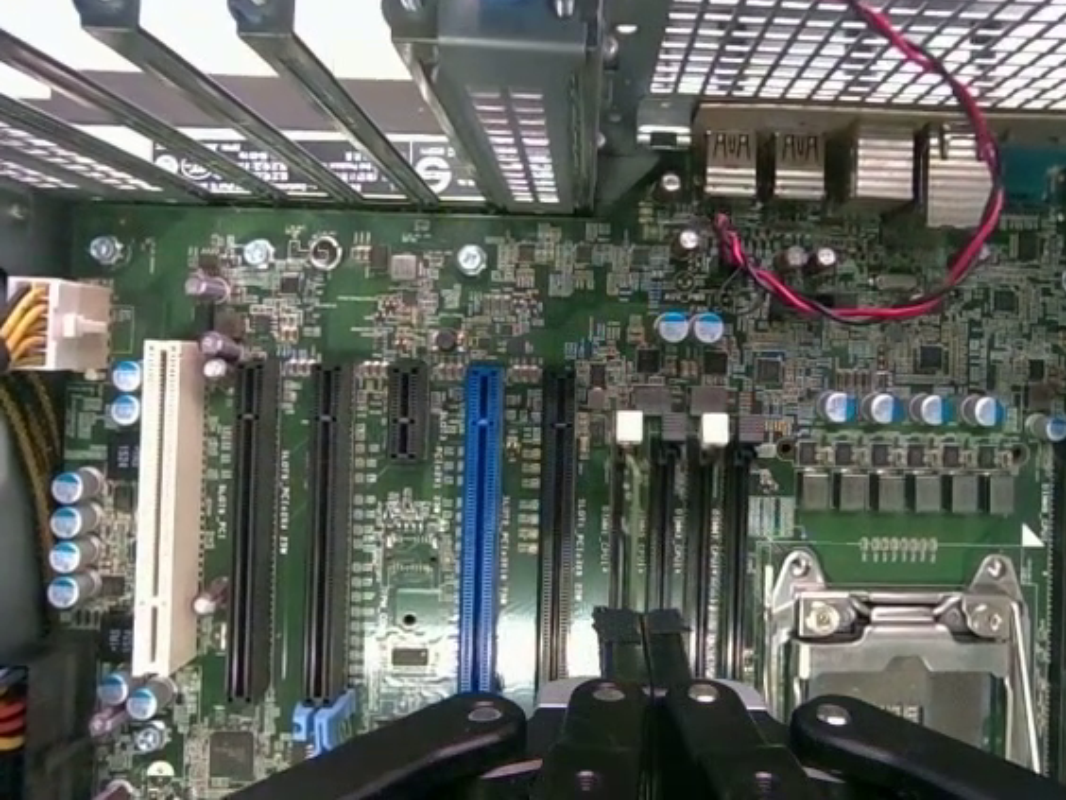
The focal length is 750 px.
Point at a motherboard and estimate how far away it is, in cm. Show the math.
Location: (473, 432)
Opposite edges: (97, 504), (1058, 470)
Apparent size = sqrt((1058 - 97)^2 + (504 - 470)^2) = 962 px
Actual size: about 27.0 cm
Depth = focal length * actual size / apparent size = 750 * 27.0 / 962 = 21.0 cm
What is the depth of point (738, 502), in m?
0.206
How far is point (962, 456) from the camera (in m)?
0.211
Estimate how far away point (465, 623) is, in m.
0.200
